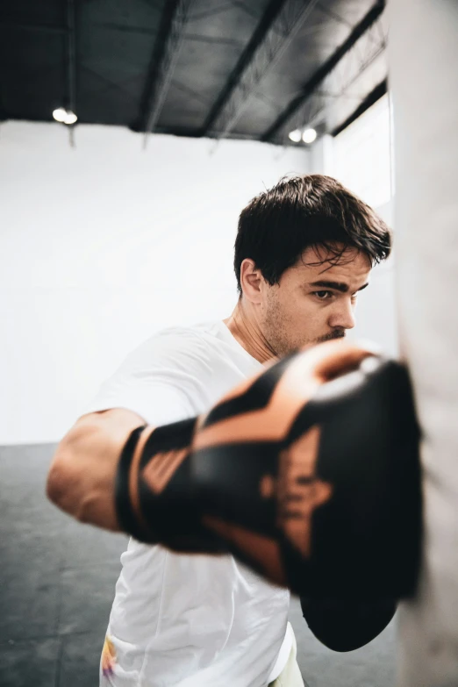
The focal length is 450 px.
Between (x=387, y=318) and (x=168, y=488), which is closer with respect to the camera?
(x=168, y=488)

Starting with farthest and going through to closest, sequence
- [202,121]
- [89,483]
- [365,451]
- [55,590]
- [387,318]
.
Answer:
[202,121], [387,318], [55,590], [89,483], [365,451]

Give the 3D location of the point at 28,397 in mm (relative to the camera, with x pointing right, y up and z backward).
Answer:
(-2441, -662, -5457)

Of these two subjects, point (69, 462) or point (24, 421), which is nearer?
point (69, 462)

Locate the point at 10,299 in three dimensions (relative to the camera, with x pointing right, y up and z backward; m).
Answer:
(-2.67, 0.53, -5.46)

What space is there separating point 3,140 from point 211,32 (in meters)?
3.02

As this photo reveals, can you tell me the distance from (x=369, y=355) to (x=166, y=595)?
1.93 ft

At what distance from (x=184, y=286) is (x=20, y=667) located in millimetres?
4730

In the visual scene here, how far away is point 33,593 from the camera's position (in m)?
2.19

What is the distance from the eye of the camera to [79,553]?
2637 millimetres

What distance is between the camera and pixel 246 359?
2.65 feet

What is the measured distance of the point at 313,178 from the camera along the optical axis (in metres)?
1.02

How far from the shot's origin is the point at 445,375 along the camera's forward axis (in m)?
0.25

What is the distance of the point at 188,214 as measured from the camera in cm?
608

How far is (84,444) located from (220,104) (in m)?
5.89

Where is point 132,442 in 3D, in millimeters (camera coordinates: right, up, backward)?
(-77, -79, -356)

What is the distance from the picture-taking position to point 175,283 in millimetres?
5957

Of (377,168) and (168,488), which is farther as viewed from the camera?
(377,168)

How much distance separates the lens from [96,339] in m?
5.69

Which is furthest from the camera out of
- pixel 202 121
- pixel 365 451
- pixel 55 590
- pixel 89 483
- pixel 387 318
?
pixel 202 121

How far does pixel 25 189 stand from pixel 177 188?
192 cm

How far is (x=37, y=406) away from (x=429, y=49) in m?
5.85

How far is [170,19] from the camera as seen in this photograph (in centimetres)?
401
